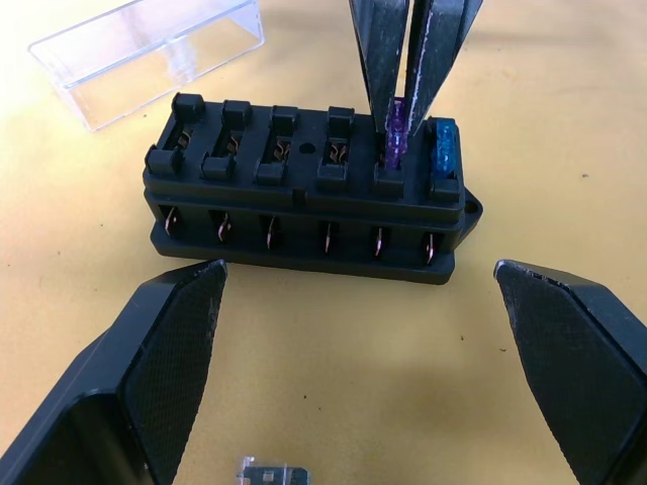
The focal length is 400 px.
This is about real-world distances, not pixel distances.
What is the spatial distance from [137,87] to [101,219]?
72 mm

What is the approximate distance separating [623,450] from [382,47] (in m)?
0.10

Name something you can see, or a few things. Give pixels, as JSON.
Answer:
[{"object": "clear cover", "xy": [147, 60]}]

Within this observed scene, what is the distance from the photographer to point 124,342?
62mm

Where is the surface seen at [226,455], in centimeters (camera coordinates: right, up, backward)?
(-2.5, -5.6, -10.3)

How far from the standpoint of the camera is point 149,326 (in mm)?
64

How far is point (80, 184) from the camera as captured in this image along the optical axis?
15.2cm

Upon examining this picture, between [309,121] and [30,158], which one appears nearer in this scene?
[309,121]

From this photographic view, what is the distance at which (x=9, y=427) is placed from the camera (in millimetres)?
106

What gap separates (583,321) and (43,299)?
0.15 metres

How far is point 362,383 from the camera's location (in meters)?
0.11

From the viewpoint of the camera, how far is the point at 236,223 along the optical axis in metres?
0.13

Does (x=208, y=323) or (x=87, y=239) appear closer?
(x=208, y=323)

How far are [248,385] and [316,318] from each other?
0.03 metres

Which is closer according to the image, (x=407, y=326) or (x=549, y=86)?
(x=407, y=326)

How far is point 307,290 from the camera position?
13.0 centimetres

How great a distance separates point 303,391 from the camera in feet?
0.37

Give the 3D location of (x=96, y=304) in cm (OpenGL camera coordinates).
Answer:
(-7.3, -2.0, -12.6)
